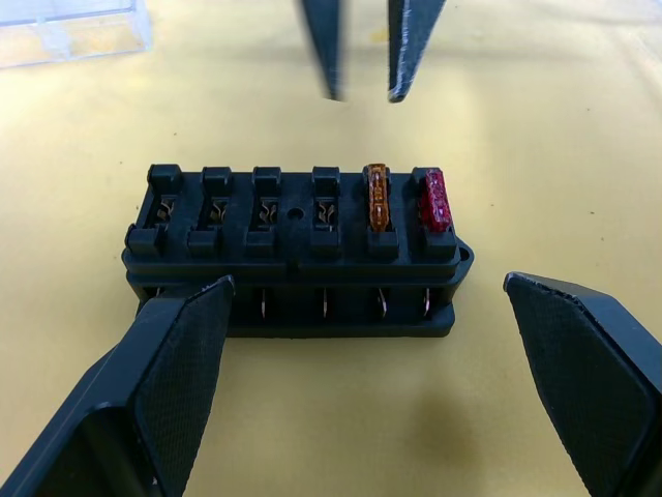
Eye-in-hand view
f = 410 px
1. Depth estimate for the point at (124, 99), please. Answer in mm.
Close to 196mm.
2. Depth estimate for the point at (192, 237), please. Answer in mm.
Close to 107mm.
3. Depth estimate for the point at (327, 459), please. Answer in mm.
Close to 104mm.
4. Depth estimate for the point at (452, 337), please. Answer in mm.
Close to 124mm.
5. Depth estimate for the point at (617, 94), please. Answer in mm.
Close to 194mm.
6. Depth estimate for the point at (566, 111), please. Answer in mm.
Close to 187mm.
